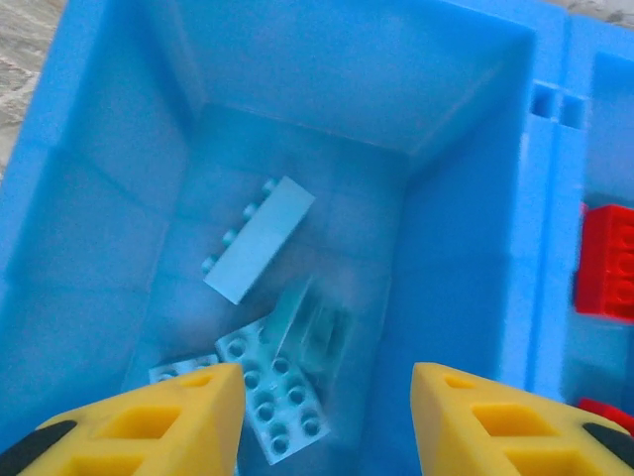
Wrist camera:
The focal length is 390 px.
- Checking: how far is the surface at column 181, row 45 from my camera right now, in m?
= 0.164
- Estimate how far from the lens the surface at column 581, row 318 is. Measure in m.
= 0.233
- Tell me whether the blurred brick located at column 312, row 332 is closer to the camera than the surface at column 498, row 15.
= No
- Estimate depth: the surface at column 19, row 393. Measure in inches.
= 4.3
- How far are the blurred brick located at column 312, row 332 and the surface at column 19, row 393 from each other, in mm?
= 127
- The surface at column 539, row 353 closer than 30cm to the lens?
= Yes
